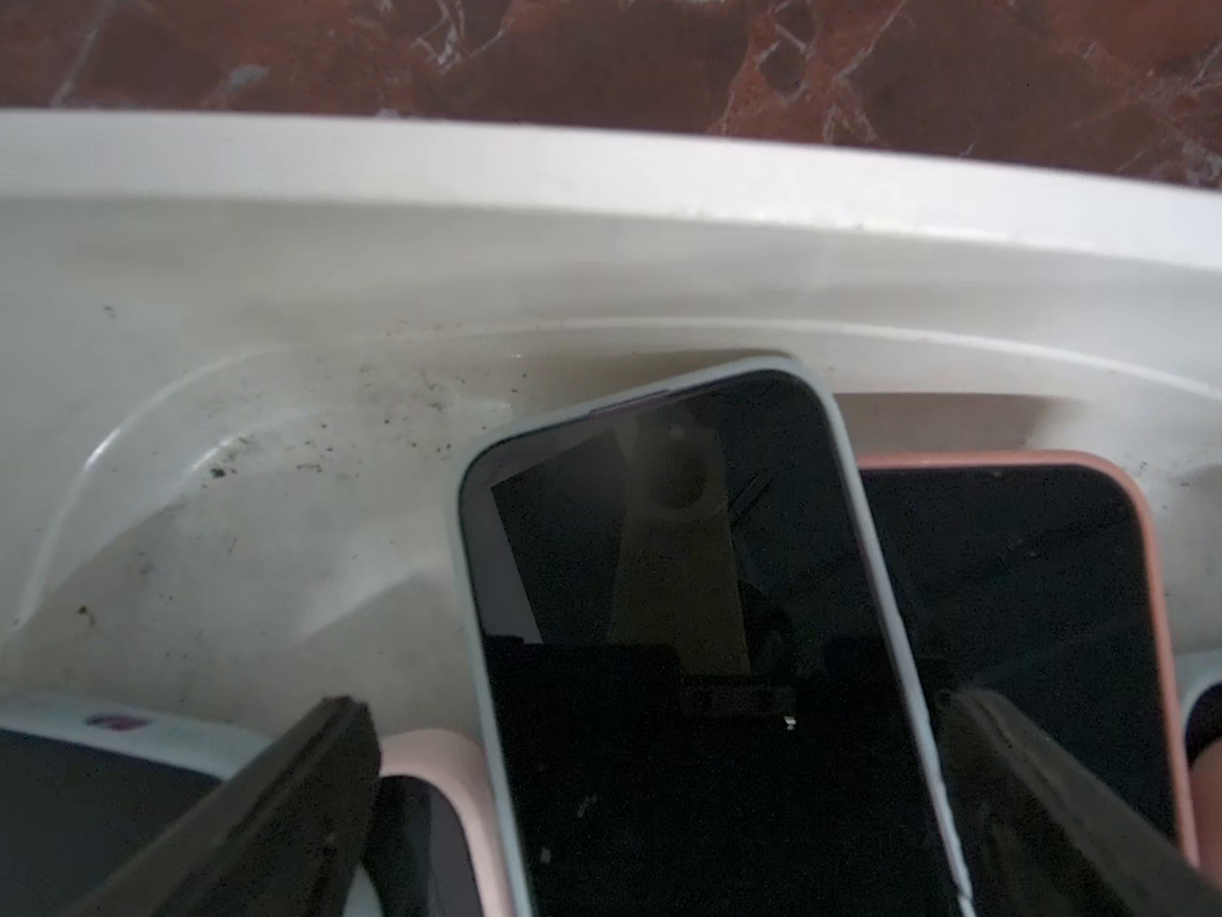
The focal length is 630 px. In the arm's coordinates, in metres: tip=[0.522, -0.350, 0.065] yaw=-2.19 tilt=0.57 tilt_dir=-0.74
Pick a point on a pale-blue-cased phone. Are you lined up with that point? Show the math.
Pale-blue-cased phone: at (696, 591)
Spot straight below the gripper: (651, 690)
Error right in the picture ≈ 0.008 m
Error up in the picture ≈ 0.016 m
Picture right, in the arm's axes = (cos(yaw), sin(yaw)) = (cos(-2.19), sin(-2.19)) = (-0.580, -0.814)
Picture up, in the arm's axes = (-sin(yaw), cos(yaw)) = (0.814, -0.580)
Move = error right · picture right + error up · picture up = 0.008 · (-0.580, -0.814) + 0.016 · (0.814, -0.580) = (0.008, -0.016) m
Target = tip + move = (0.522, -0.350) + (0.008, -0.016) = (0.530, -0.366) m
Distance to move = √(0.008² + (-0.016)²) = 0.018 m
Lined up (within 0.02 m)? 0.018 < 0.02, so yes
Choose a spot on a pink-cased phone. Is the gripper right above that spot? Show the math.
Pink-cased phone: at (1027, 572)
Spot straight below the gripper: (651, 690)
Error right in the picture ≈ 0.070 m
Error up in the picture ≈ 0.017 m
Picture right, in the arm's axes = (cos(yaw), sin(yaw)) = (cos(-2.19), sin(-2.19)) = (-0.580, -0.814)
Picture up, in the arm's axes = (-sin(yaw), cos(yaw)) = (0.814, -0.580)
Move = error right · picture right + error up · picture up = 0.070 · (-0.580, -0.814) + 0.017 · (0.814, -0.580) = (-0.027, -0.067) m
Target = tip + move = (0.522, -0.350) + (-0.027, -0.067) = (0.495, -0.417) m
Distance to move = √((-0.027)² + (-0.067)²) = 0.072 m
Lined up (within 0.02 m)? 0.072 ≥ 0.02, so no
